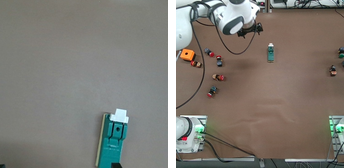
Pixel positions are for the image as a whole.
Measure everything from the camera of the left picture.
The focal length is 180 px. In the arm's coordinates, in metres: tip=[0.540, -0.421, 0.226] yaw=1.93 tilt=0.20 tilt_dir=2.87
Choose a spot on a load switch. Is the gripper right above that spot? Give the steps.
Load switch: pixel (113, 142)
Spot straight below the gripper: (53, 135)
Gap right in the picture ≈ 0.122 m
Gap up in the picture ≈ -0.013 m
Picture right, in the arm's axes = (cos(yaw), sin(yaw)) = (cos(1.93), sin(1.93)) = (-0.352, 0.936)
Picture up, in the arm's axes = (-sin(yaw), cos(yaw)) = (-0.936, -0.352)
Move = gap right * picture right + gap up * picture up = 0.122 * (-0.352, 0.936) + (-0.013) * (-0.936, -0.352) = (-0.031, 0.119) m
Goal = tip + move = (0.540, -0.421) + (-0.031, 0.119) = (0.509, -0.302) m
Distance to move = sqrt((-0.031)^2 + 0.119^2) = 0.123 m
Lined up (within 0.02 m)? 0.123 >= 0.02, so no
